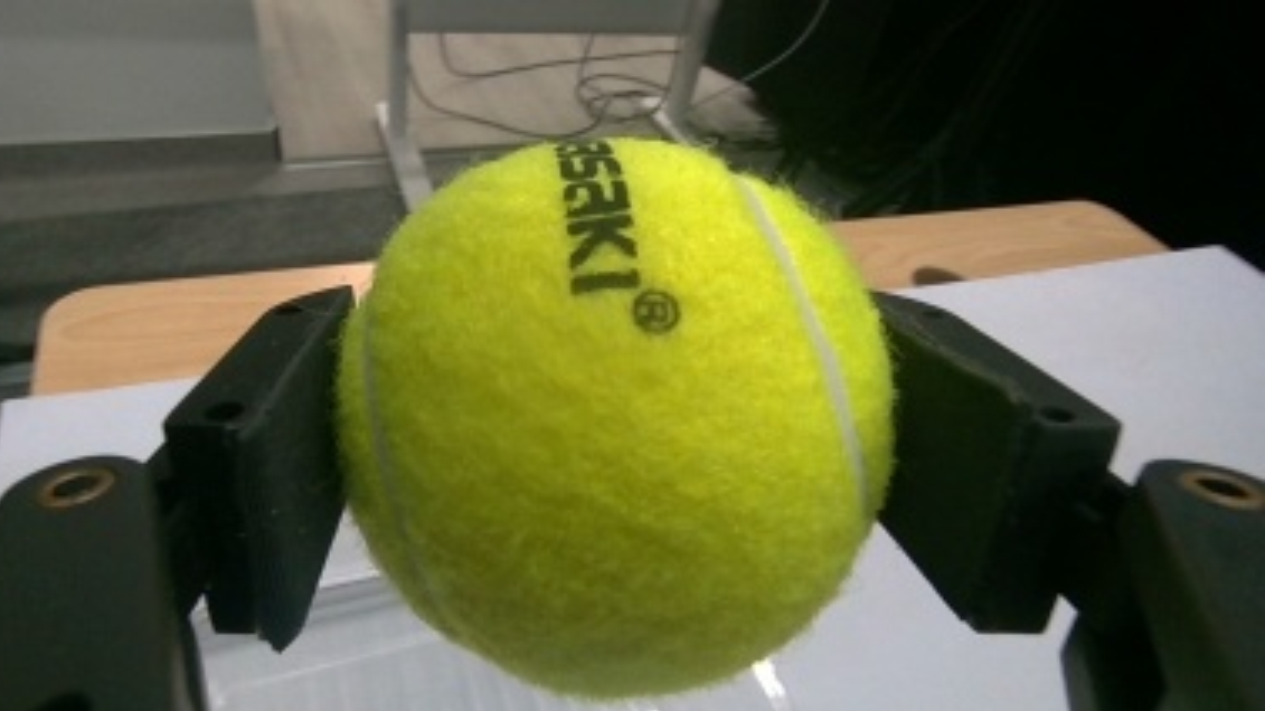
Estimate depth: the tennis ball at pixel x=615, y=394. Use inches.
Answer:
2.9
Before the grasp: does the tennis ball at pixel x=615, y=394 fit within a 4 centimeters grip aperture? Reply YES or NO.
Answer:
NO
